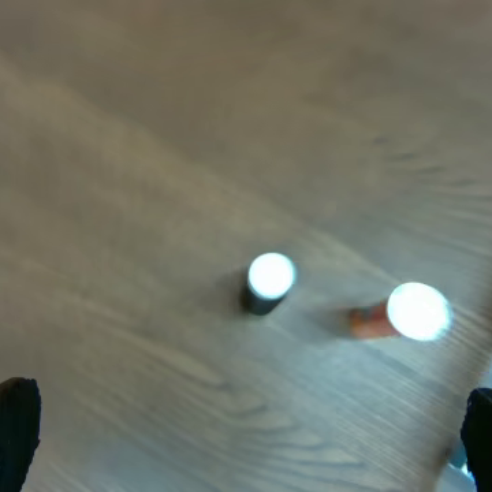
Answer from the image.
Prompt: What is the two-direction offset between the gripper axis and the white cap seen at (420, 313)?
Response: right: 10.4 cm, down: 8.4 cm

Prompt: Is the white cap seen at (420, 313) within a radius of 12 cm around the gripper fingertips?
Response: no

